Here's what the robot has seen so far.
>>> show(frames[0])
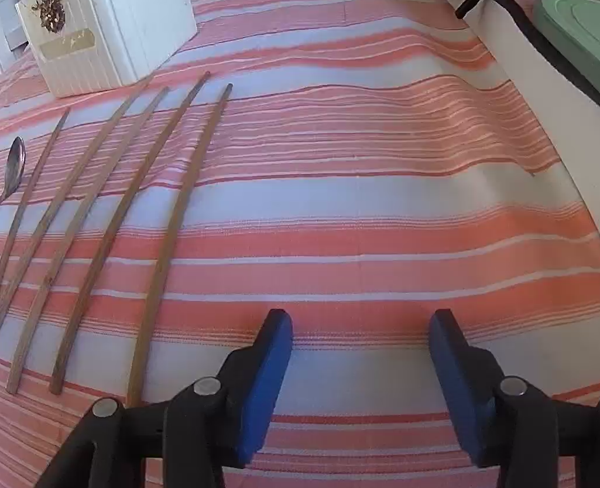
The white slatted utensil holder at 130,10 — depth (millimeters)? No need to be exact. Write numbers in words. two hundred thirty-one millimetres
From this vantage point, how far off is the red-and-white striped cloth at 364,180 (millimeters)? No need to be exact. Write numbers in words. one hundred sixty-three millimetres
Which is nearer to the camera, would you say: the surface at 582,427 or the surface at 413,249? the surface at 582,427
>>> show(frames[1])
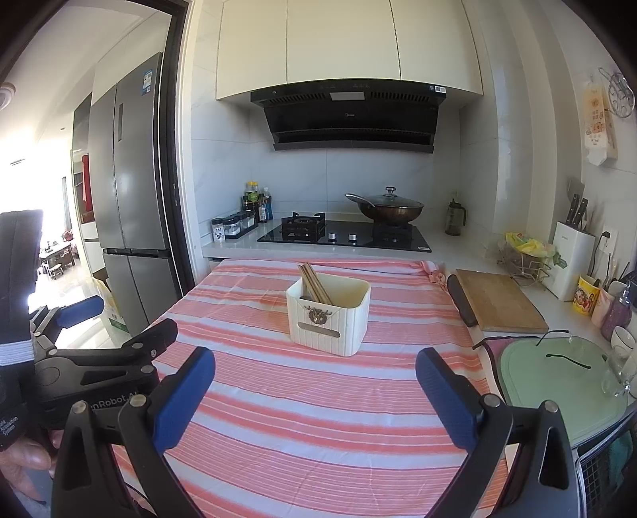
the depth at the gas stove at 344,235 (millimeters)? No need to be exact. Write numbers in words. one thousand ninety-six millimetres
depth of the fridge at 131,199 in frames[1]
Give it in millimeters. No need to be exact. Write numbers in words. nine hundred seventy millimetres
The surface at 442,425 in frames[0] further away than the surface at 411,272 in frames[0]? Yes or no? no
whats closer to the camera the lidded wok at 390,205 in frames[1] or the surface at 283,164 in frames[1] the lidded wok at 390,205 in frames[1]
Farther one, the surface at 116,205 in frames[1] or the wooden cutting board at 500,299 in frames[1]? the surface at 116,205 in frames[1]
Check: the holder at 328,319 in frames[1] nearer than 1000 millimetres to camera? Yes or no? yes
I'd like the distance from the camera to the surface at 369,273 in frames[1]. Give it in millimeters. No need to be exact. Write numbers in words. eight hundred forty-four millimetres
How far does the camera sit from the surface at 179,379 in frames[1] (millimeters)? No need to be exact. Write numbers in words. eighty-four millimetres
